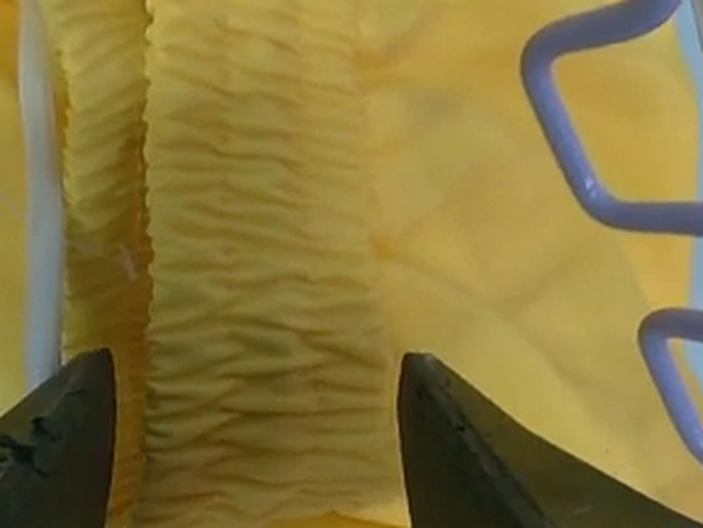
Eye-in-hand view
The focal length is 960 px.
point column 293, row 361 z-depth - 15.9 cm
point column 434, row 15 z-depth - 19.4 cm
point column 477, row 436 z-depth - 10.8 cm
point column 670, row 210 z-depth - 24.5 cm
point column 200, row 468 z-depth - 15.3 cm
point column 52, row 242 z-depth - 14.8 cm
